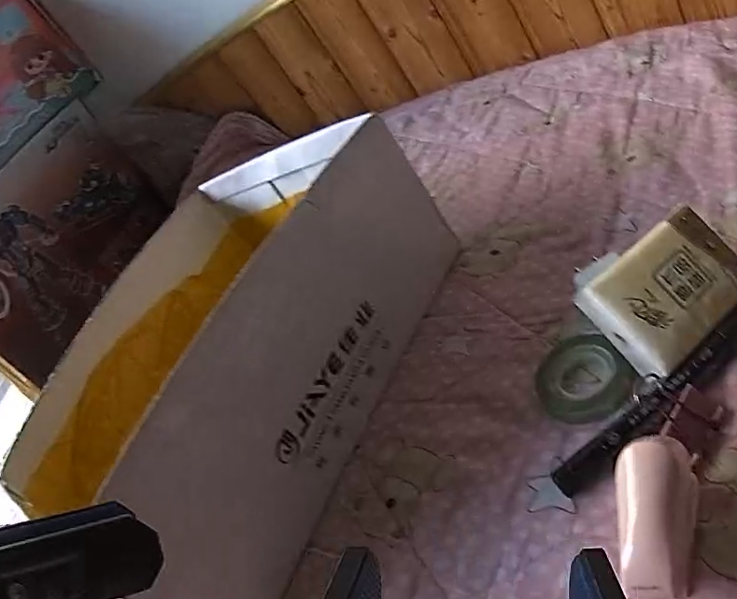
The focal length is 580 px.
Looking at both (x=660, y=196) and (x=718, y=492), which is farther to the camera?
(x=660, y=196)

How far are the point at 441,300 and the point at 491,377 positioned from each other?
91 mm

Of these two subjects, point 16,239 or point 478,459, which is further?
point 16,239

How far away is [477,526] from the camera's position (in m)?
0.239

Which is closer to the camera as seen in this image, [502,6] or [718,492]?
[718,492]

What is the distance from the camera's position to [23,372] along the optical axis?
0.794 metres

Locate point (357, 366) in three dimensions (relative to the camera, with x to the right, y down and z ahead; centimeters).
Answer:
(-0.6, 3.8, 32.6)

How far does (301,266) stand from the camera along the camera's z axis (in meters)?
0.301

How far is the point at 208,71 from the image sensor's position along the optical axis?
87.9cm

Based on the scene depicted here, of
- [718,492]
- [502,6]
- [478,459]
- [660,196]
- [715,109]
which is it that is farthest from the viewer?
[502,6]

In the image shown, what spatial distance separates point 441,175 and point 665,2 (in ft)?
1.040

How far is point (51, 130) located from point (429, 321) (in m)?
0.866

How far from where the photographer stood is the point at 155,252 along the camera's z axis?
1.544 feet

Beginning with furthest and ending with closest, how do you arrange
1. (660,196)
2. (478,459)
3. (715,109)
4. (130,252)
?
(130,252)
(715,109)
(660,196)
(478,459)

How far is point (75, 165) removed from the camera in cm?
92.3

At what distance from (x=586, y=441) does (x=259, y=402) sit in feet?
0.511

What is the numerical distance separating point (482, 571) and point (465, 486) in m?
0.047

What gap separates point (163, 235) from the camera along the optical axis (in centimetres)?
47.8

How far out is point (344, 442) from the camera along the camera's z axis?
1.041 ft

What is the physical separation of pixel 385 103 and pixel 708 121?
501 millimetres

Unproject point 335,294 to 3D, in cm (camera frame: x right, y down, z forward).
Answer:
(-1.8, -0.3, 31.7)

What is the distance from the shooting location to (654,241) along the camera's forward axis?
0.788ft

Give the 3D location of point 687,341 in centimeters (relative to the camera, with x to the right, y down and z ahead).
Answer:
(13.7, 1.4, 22.1)
